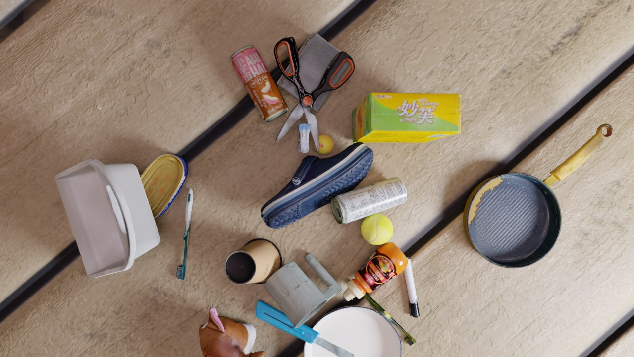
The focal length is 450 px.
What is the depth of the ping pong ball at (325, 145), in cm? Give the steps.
Opposite edges: (325, 134), (325, 154)
Actual size across the view ≈ 4.1 cm
Size in the image = 154 - 134 = 20 px
Distance from the camera = focal length × actual size / size in the image = 450 × 4.1 / 20 = 92.2 cm
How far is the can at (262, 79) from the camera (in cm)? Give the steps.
Opposite edges: (240, 48), (277, 117)
Actual size across the view ≈ 15.6 cm
Size in the image = √((277 - 240)² + (117 - 48)²) = 78 px
Distance from the camera = focal length × actual size / size in the image = 450 × 15.6 / 78 = 90.0 cm
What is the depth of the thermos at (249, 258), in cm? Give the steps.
Opposite edges: (225, 262), (282, 262)
Actual size across the view ≈ 11.1 cm
Size in the image = 282 - 225 = 57 px
Distance from the camera = focal length × actual size / size in the image = 450 × 11.1 / 57 = 87.6 cm
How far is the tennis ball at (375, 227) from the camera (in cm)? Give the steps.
Opposite edges: (360, 229), (393, 229)
Actual size across the view ≈ 6.8 cm
Size in the image = 393 - 360 = 33 px
Distance from the camera = focal length × actual size / size in the image = 450 × 6.8 / 33 = 92.7 cm
